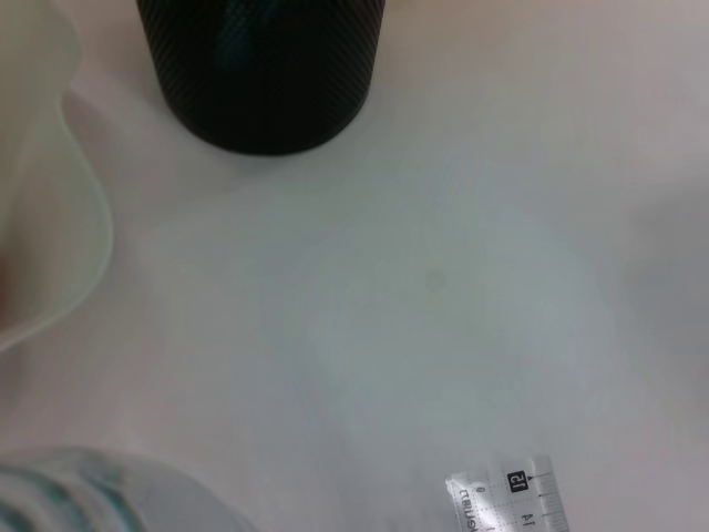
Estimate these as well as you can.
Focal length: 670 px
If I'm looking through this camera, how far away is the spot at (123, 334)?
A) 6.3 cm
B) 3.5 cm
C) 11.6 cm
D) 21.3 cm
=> D) 21.3 cm
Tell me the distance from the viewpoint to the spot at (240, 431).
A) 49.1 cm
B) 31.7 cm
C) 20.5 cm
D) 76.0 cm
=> C) 20.5 cm
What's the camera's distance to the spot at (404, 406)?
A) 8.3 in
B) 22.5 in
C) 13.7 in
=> A) 8.3 in
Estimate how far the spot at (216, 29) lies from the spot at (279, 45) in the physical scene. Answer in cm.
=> 1.8 cm.
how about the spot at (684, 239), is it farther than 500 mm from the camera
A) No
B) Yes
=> A) No
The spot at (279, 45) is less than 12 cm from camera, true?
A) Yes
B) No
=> B) No
